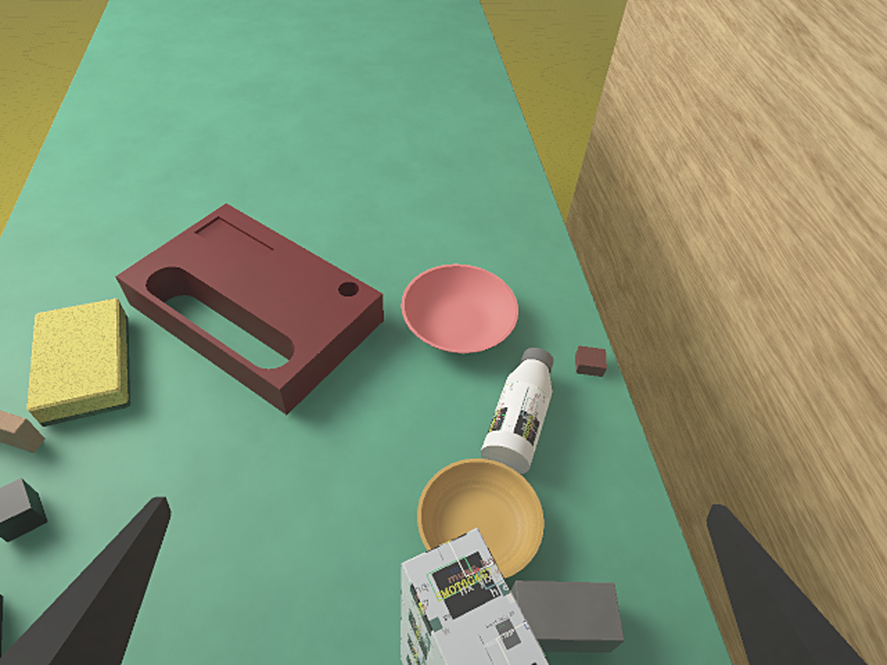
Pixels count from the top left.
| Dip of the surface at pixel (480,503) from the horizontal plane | 0 deg |
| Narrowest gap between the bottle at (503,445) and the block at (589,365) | 3 cm |
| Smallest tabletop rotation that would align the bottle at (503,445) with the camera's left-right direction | 70 deg |
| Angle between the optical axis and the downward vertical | 39 deg |
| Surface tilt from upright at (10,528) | 0 deg |
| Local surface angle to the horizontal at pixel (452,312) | 0 deg |
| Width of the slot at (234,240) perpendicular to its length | 3 cm |
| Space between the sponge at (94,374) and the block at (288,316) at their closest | 1 cm |
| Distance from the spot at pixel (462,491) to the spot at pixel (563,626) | 13 cm |
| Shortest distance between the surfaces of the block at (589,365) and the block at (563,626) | 21 cm |
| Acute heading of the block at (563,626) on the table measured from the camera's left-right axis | 0 deg |
